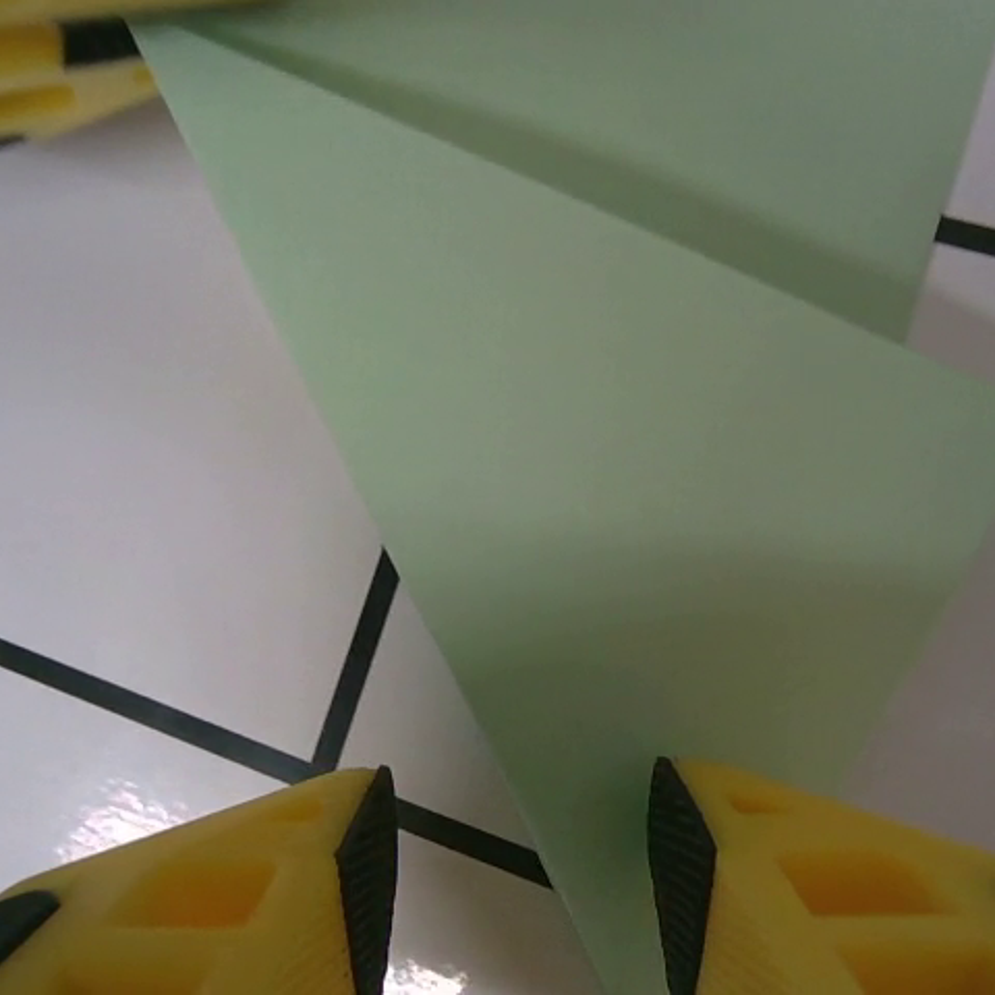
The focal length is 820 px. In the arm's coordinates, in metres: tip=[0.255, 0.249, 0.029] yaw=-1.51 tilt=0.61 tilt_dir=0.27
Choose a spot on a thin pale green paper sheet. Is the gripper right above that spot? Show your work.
Thin pale green paper sheet: at (784, 135)
Spot straight below the gripper: (542, 776)
Error right in the image: about 0.037 m
Error up in the image: about 0.089 m
Image right, in the arm's axes = (cos(yaw), sin(yaw)) = (cos(-1.51), sin(-1.51)) = (0.061, -0.998)
Image up, in the arm's axes = (-sin(yaw), cos(yaw)) = (0.998, 0.061)
Move = error right * image right + error up * image up = 0.037 * (0.061, -0.998) + 0.089 * (0.998, 0.061) = (0.091, -0.031) m
New position = tip + move = (0.255, 0.249) + (0.091, -0.031) = (0.346, 0.218) m
Distance to move = sqrt(0.091^2 + (-0.031)^2) = 0.096 m
Lined up (within 0.02 m)? 0.096 >= 0.02, so no
